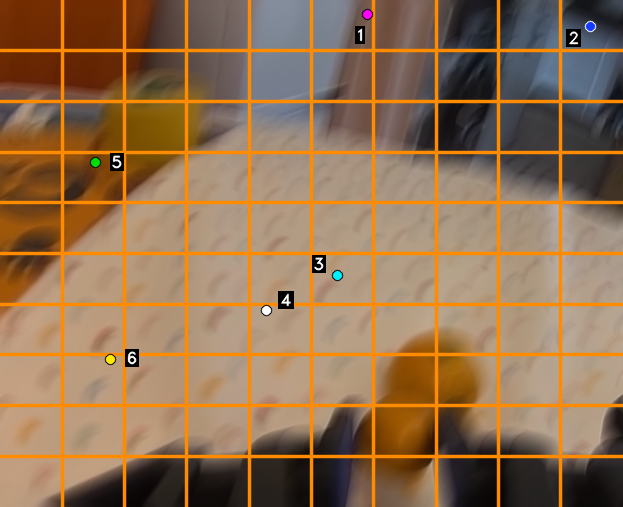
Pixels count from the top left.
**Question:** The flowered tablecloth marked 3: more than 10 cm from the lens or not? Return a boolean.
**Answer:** true

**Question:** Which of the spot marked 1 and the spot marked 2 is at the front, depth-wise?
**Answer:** That would be the spot marked 1.

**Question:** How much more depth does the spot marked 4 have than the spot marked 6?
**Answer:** 4 cm farther.

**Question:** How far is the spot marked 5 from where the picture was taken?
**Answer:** Roughly 37 cm.

